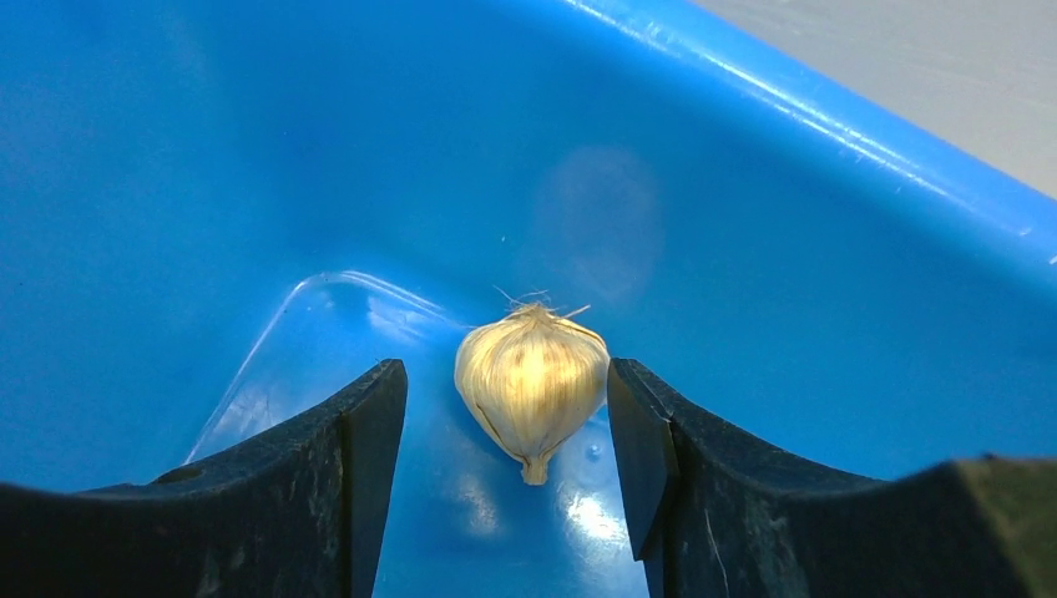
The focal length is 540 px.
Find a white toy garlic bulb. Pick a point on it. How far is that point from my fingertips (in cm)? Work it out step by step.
Where the fingertips would meet: at (507, 369), depth ≈ 14.9 cm
White toy garlic bulb: at (530, 358), depth ≈ 14.5 cm
Forward = object depth - fingertip depth = 14.5 - 14.9 = -0.4 cm
Right of the fingertips ≈ 0.6 cm
Down from the fingertips ≈ -0.3 cm
Straight-line distance = √(forward² + right² + down²) = √((-0.4)² + 0.6² + (-0.3)²) = 0.8 cm
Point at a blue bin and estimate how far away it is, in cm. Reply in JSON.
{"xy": [298, 168], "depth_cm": 14.7}
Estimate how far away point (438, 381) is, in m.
0.185
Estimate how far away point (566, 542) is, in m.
0.178
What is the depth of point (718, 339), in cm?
15.3
